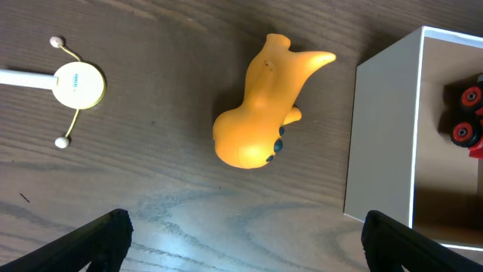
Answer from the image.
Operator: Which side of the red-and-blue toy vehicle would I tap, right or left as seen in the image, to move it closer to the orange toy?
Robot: right
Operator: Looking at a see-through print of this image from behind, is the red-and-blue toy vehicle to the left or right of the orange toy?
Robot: left
